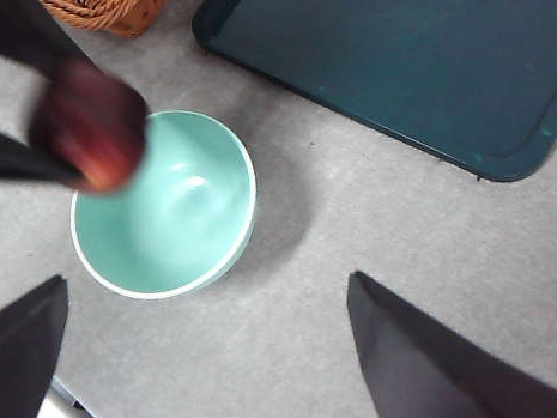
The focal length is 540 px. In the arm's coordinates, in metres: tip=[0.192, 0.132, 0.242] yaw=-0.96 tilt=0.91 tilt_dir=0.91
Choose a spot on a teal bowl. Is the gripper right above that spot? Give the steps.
Teal bowl: pixel (158, 240)
Spot straight below the gripper: (340, 385)
Error right in the image ≈ -0.114 m
Error up in the image ≈ 0.095 m
Image right, in the arm's axes = (cos(yaw), sin(yaw)) = (cos(-0.96), sin(-0.96)) = (0.574, -0.819)
Image up, in the arm's axes = (-sin(yaw), cos(yaw)) = (0.819, 0.574)
Move = error right × image right + error up × image up = -0.114 × (0.574, -0.819) + 0.095 × (0.819, 0.574) = (0.012, 0.148) m
Goal = tip + move = (0.192, 0.132) + (0.012, 0.148) = (0.204, 0.280) m
Length of the move = √(0.012² + 0.148²) = 0.148 m
Lined up (within 0.02 m)? 0.148 ≥ 0.02, so no
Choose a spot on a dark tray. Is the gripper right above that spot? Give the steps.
Dark tray: pixel (433, 31)
Spot straight below the gripper: (340, 385)
Error right in the image ≈ 0.087 m
Error up in the image ≈ 0.220 m
Image right, in the arm's axes = (cos(yaw), sin(yaw)) = (cos(-0.96), sin(-0.96)) = (0.574, -0.819)
Image up, in the arm's axes = (-sin(yaw), cos(yaw)) = (0.819, 0.574)
Move = error right × image right + error up × image up = 0.087 × (0.574, -0.819) + 0.220 × (0.819, 0.574) = (0.230, 0.055) m
Goal = tip + move = (0.192, 0.132) + (0.230, 0.055) = (0.422, 0.187) m
Length of the move = √(0.230² + 0.055²) = 0.236 m
Lined up (within 0.02 m)? 0.236 ≥ 0.02, so no
